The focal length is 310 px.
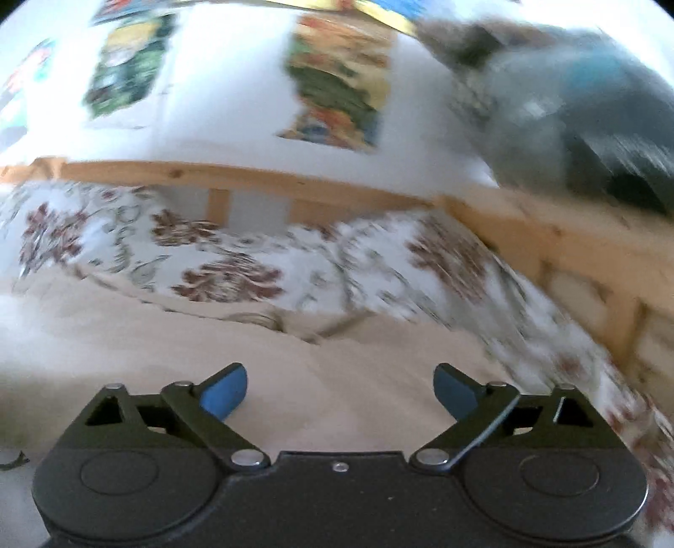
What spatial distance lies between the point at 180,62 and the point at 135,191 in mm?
364

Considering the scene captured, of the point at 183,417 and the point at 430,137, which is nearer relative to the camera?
the point at 183,417

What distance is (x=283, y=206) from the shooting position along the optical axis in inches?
26.70

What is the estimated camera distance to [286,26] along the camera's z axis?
0.586m

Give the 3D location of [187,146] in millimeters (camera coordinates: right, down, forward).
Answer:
(-375, -351, 647)

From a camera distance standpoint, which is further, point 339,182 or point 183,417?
point 339,182

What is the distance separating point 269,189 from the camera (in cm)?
65.2

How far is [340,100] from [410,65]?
0.220 m

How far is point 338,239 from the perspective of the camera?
1.826 ft

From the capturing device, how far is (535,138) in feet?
1.199

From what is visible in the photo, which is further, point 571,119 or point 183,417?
point 571,119

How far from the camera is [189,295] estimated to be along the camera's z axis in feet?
1.317

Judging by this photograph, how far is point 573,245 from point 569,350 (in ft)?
0.532

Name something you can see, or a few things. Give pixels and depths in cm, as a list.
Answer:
- floral bedspread [236,269]: 46.0 cm

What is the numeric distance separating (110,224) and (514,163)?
746 mm

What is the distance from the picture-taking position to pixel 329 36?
0.609 m

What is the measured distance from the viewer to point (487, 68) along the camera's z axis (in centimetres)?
42.5

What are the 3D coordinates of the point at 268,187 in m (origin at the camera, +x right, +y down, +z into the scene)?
(-0.156, -0.223, 0.650)
